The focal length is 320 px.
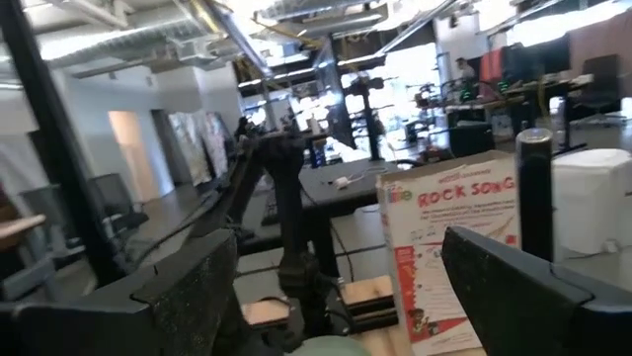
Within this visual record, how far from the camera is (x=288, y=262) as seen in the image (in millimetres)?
620

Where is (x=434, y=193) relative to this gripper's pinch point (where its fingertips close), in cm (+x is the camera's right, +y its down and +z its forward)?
(16.8, 0.1, 36.7)

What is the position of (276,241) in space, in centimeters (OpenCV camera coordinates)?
(-12.3, 20.5, 107.7)

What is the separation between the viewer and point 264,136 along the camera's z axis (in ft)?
1.791

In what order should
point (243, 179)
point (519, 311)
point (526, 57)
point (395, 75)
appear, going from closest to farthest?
point (519, 311) < point (243, 179) < point (526, 57) < point (395, 75)

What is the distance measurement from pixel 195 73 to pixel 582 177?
205.46 inches

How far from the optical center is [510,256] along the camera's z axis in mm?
80

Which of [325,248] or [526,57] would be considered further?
[526,57]

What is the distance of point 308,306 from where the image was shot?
638mm

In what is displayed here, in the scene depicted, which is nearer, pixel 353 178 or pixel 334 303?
pixel 334 303

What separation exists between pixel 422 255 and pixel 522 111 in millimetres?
4422

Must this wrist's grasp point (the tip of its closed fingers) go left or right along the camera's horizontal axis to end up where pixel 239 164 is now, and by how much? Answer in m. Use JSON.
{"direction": "left", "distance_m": 0.131}

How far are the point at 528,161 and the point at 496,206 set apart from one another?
3.573 feet

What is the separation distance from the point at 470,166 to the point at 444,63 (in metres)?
5.256

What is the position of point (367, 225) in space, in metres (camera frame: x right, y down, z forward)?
(0.542, 0.457, 3.223)

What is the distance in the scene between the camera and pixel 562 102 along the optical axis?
4005 mm

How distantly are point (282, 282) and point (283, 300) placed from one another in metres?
0.206

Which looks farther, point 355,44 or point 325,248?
point 355,44

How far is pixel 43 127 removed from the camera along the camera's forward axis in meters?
0.518

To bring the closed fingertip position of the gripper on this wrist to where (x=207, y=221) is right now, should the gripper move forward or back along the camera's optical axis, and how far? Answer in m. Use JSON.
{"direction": "forward", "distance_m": 0.354}

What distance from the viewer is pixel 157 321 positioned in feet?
0.200

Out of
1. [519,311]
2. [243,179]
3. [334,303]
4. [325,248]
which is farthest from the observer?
[325,248]

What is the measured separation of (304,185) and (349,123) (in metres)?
0.375

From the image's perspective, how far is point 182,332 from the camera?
0.070m

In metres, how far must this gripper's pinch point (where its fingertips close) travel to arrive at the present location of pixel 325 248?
1.033

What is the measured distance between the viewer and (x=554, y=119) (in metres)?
4.001

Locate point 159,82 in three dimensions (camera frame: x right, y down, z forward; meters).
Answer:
(-2.547, -1.613, 5.275)
